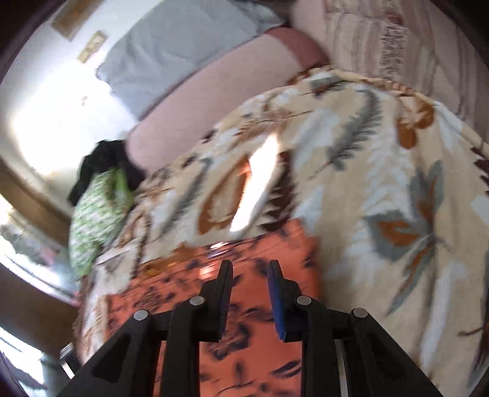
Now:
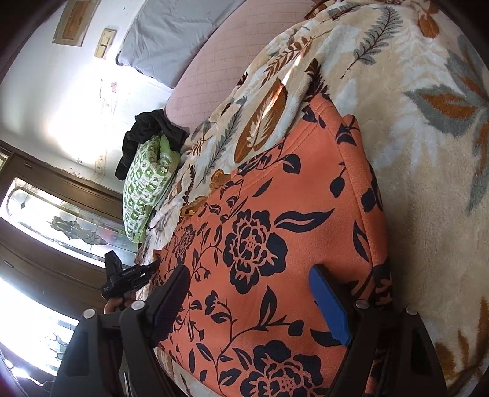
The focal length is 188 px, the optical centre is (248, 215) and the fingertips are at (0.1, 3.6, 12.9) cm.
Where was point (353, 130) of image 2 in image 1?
[314, 254]
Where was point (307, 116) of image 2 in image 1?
[279, 231]
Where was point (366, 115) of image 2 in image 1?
[325, 233]
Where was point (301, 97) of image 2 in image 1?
[269, 188]
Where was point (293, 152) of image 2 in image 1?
[264, 257]
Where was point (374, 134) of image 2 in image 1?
[329, 253]
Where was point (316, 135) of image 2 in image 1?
[285, 252]
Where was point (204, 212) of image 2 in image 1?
[169, 280]
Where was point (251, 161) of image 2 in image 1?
[219, 246]
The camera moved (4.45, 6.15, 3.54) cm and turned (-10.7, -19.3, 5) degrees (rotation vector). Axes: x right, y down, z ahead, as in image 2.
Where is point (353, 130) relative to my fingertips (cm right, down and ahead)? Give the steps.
In image 1: (314, 254)
Lens distortion: too large to triangulate
Depth by eye: about 11.1 cm
Right of the camera: about 7.7 cm
Down from the camera: about -6.1 cm
From the fingertips = (right, down, depth) - fingertips = (7.7, -6.1, 11.1) - (0.1, 3.6, 12.9) = (7.6, -9.7, -1.8) cm
Between the fingers? no
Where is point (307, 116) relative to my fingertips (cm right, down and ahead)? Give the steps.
In image 1: (279, 231)
Lens distortion: too large to triangulate
Depth by eye: about 13.7 cm
Right of the camera: about 5.0 cm
Down from the camera: about -8.3 cm
From the fingertips = (right, down, depth) - fingertips = (5.0, -8.3, 13.7) - (0.1, 3.6, 12.9) = (4.9, -11.9, 0.8) cm
Between the fingers? no
